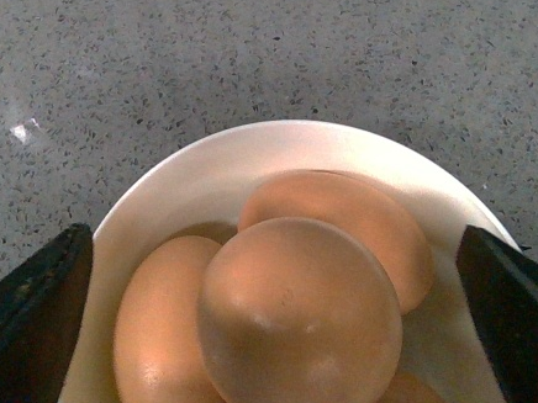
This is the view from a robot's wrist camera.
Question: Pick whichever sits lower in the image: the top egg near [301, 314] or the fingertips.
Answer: In the image, the top egg near [301, 314] appears lower than the fingertips.

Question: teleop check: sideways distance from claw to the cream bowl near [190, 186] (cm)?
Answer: 1.9 cm to the left, more or less.

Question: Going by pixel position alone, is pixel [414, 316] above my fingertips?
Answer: No.

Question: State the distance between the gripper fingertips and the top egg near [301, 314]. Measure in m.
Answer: Distance is 0.020 m.

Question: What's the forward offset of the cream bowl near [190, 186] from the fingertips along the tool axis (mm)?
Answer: 39 mm forward.

